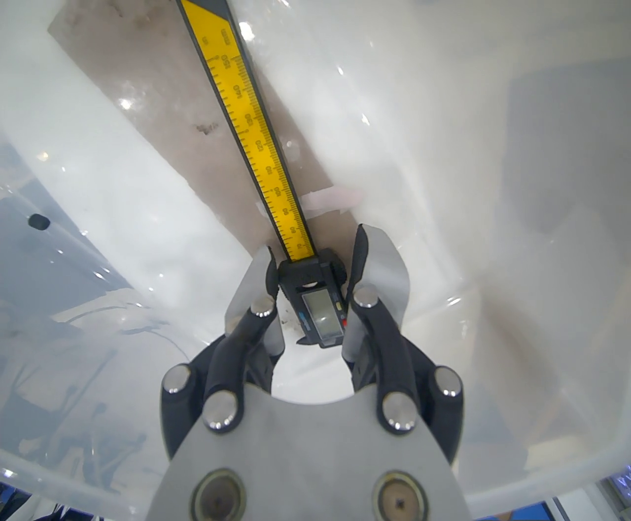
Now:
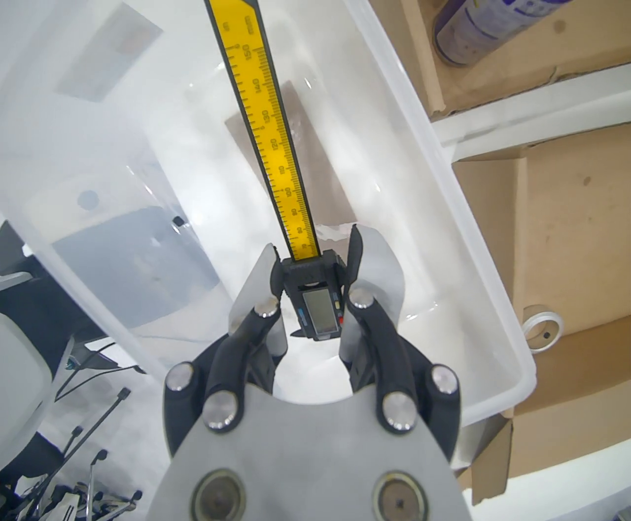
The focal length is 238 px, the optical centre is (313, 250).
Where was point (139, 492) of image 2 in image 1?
[142, 434]
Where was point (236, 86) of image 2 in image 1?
moved
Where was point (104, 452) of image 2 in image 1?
[102, 404]
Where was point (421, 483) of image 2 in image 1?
on the gripper
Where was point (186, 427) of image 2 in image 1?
on the gripper
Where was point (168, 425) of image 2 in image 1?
on the gripper
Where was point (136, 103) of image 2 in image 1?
out of view
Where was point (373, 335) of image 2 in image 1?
on the gripper
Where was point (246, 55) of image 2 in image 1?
moved
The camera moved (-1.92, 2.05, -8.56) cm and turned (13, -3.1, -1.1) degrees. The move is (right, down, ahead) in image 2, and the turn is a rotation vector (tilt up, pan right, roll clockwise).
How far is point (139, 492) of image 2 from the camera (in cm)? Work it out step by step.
In image 1: (142, 434)
Lens distortion: too large to triangulate
Depth by eye ≈ 145.4 cm
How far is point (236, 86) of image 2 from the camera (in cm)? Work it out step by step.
In image 1: it moved, so can't triangulate
Depth by eye ≈ 8.2 cm
